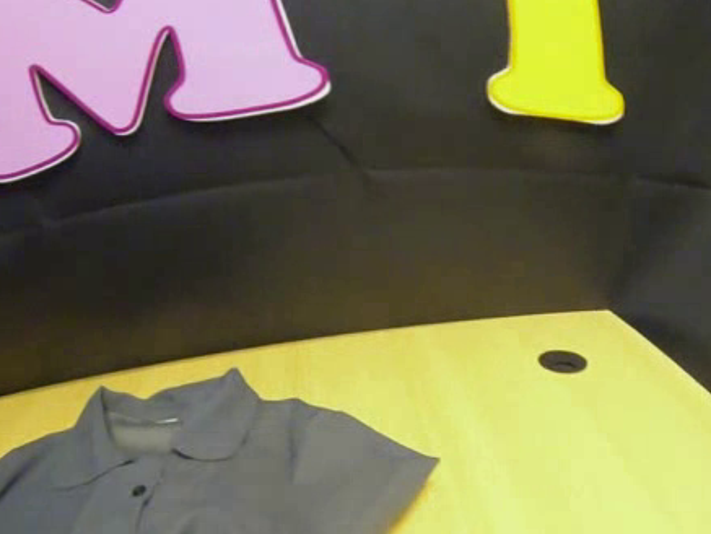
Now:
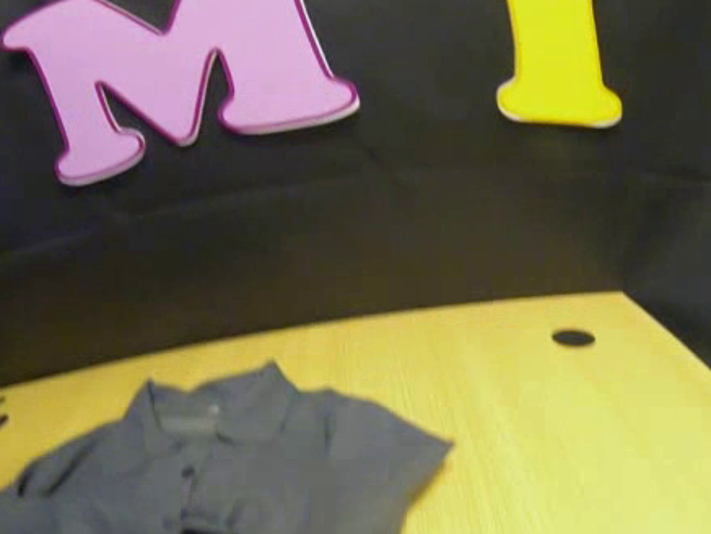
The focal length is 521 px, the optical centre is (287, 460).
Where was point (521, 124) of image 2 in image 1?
[512, 118]
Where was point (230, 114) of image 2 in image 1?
[179, 100]
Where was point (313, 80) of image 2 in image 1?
[277, 62]
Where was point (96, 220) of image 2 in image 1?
[28, 224]
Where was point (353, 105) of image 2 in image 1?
[322, 90]
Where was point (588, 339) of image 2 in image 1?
[577, 362]
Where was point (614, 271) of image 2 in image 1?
[604, 287]
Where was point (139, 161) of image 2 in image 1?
[72, 155]
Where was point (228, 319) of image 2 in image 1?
[174, 337]
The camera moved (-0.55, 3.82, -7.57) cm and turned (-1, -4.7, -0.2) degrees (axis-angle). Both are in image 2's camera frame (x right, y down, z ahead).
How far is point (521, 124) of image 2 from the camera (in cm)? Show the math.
Same point in image 1: (512, 118)
Lens distortion: too large to triangulate
Depth by eye ≈ 43.0 cm
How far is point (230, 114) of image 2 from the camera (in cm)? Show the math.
Same point in image 1: (179, 100)
Lens distortion: too large to triangulate
Depth by eye ≈ 44.3 cm
